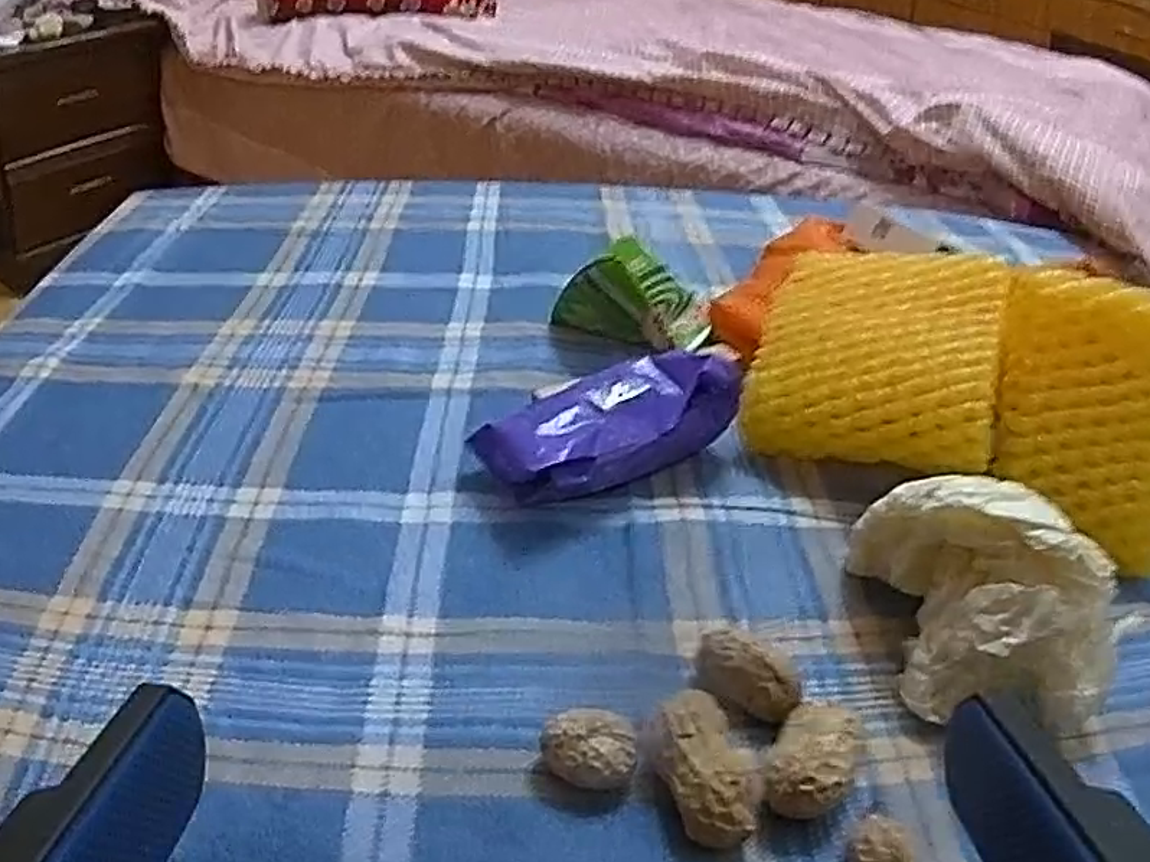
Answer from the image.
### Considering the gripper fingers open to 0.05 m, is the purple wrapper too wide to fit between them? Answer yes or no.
No.

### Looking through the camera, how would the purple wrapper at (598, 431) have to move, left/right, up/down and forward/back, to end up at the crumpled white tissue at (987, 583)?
Right 0.084 m / down 0.033 m / back 0.056 m.

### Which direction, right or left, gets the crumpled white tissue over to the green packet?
Left.

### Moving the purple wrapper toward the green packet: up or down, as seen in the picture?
Up.

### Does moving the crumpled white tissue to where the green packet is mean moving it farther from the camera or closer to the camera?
Farther.

